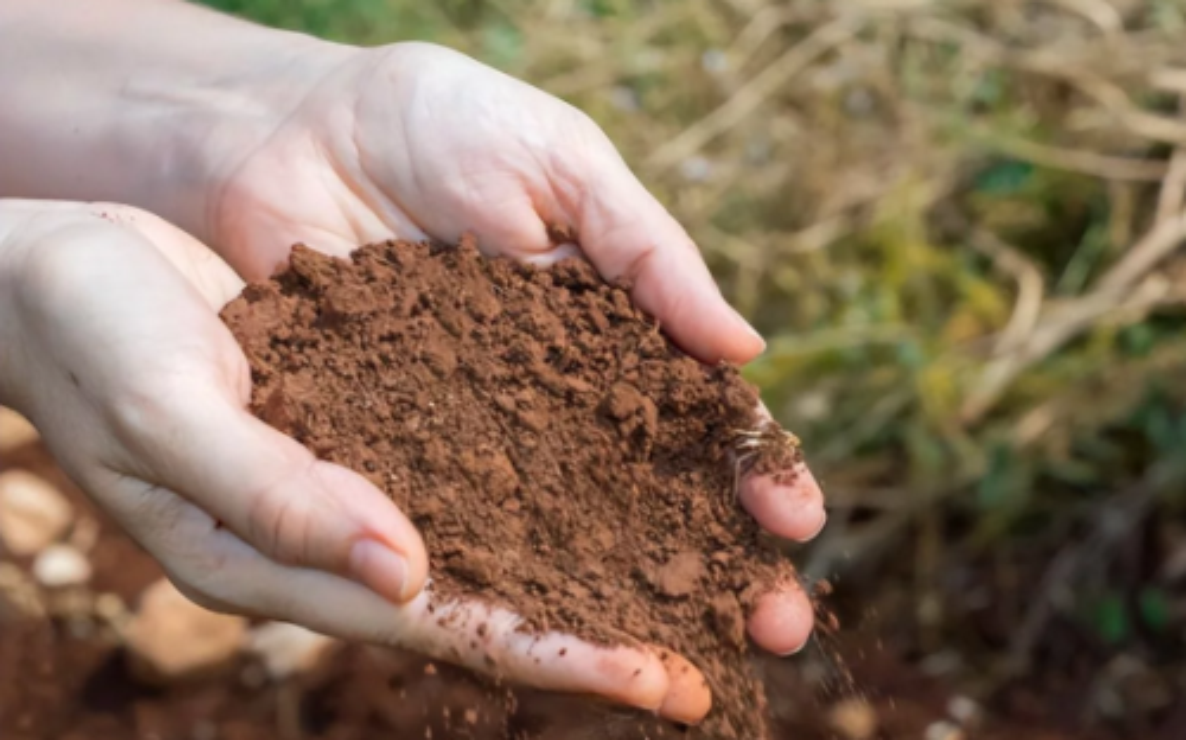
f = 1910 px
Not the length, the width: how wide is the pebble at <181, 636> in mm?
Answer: 35
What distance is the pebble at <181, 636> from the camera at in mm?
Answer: 579
